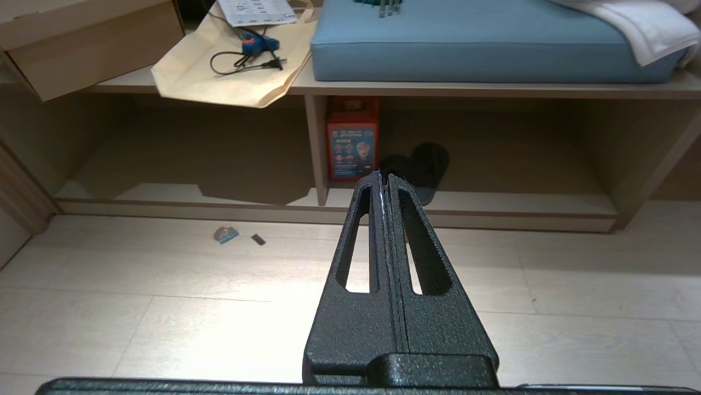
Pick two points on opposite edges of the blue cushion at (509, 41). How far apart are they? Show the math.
Real size ≈ 60.3 cm
Edge pixels: (311, 41), (627, 41)
Size in the image = 627 − 311 = 316 px
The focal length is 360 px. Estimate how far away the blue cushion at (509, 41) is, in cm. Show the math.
Depth = focal length × real size ÷ size in the image = 360 × 60.3 ÷ 316 = 68.7 cm
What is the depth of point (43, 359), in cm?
78.5
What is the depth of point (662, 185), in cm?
110.9
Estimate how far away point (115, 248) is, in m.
1.001
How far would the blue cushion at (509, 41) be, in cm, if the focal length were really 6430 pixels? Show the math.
Depth = focal length × real size ÷ size in the image = 6430 × 60.3 ÷ 316 = 1227.0 cm
